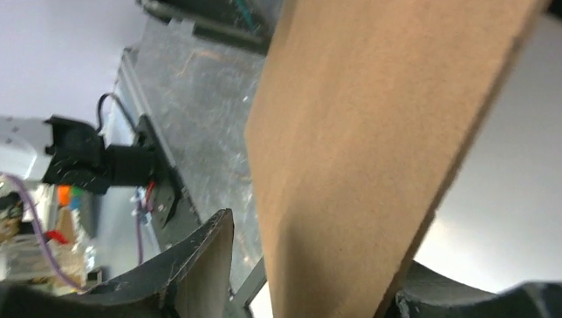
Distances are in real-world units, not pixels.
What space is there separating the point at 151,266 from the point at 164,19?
0.231 meters

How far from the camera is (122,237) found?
683mm

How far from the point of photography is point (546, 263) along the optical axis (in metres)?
0.171

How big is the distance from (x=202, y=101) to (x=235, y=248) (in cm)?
18.7

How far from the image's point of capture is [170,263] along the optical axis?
8.8 cm

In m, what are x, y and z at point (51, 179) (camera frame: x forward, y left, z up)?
(0.462, 0.281, -0.026)

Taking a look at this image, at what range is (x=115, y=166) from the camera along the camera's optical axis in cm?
51.4

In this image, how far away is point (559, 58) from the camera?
173 mm

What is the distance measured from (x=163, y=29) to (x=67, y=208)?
57.0cm

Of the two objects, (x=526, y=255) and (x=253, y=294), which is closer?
(x=526, y=255)

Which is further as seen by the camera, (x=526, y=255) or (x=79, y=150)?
(x=79, y=150)

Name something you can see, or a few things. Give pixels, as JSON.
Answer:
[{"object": "board", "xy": [380, 119]}]

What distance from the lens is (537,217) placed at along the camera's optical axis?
175 mm

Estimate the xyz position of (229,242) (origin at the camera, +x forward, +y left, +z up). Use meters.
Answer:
(0.125, 0.017, -0.028)

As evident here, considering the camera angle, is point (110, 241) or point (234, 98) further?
point (110, 241)

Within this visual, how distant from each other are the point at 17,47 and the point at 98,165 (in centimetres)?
35.9

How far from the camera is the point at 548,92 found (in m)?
0.176

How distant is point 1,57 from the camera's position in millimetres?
669
